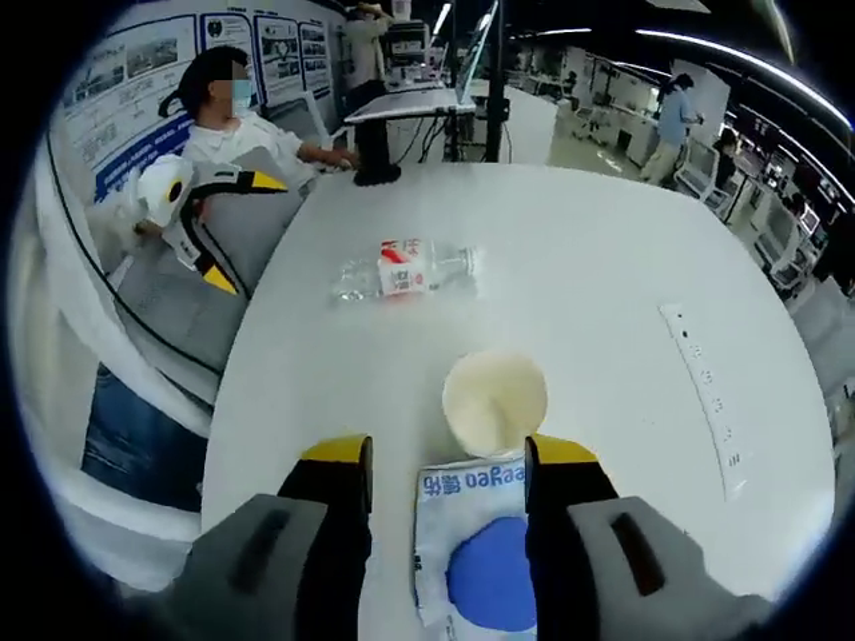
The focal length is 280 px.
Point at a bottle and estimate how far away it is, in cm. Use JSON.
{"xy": [414, 266], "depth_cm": 28.7}
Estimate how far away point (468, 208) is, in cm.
45.0
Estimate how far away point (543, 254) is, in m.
0.375
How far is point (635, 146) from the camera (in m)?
2.971
